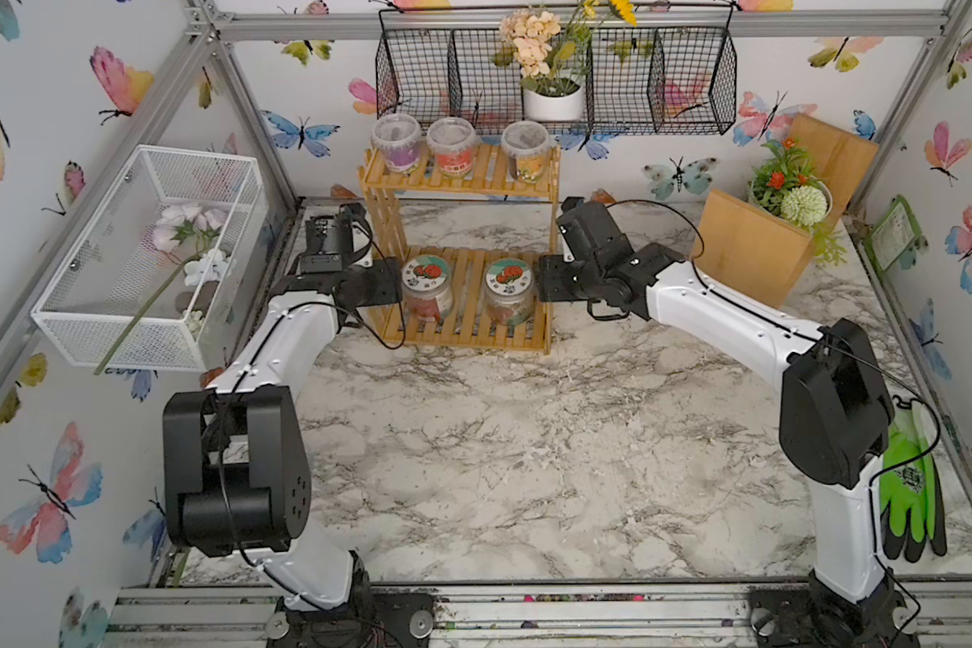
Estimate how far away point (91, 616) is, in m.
0.728
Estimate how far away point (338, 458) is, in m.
0.894
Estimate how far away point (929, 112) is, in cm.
107.4
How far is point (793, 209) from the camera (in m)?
0.919
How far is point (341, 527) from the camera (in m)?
0.834
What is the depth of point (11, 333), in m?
0.570
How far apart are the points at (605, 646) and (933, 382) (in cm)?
71.5
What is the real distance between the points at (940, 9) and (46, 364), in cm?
134.5
